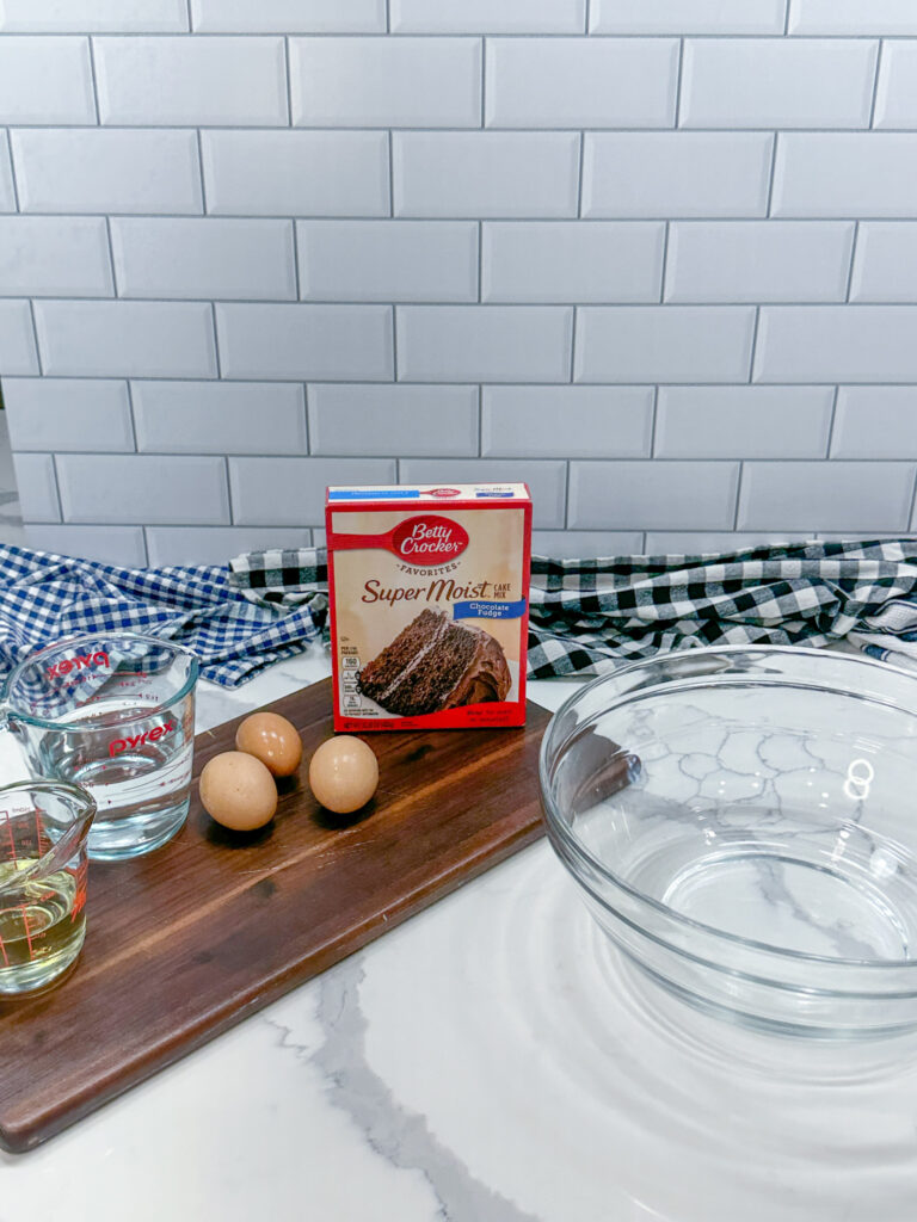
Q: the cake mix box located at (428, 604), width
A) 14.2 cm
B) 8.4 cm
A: A) 14.2 cm
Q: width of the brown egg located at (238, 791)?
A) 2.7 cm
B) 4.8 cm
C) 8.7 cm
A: B) 4.8 cm
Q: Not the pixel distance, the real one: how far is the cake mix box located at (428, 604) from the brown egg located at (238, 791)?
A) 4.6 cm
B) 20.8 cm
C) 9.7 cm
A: B) 20.8 cm
